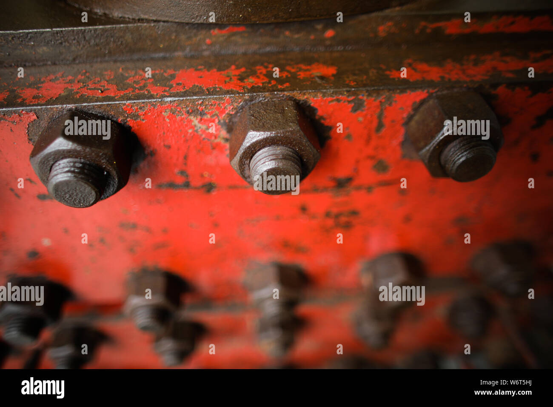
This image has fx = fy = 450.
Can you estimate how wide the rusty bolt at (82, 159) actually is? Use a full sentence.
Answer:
The real-world width of the rusty bolt at (82, 159) is close to 4.0 centimeters.
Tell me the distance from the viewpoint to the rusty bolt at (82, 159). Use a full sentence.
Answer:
Measured from the camera, the rusty bolt at (82, 159) is 18.1 centimeters away.
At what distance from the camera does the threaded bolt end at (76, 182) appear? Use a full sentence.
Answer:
Relative to the camera, the threaded bolt end at (76, 182) sits at a depth of 17.7 centimeters.
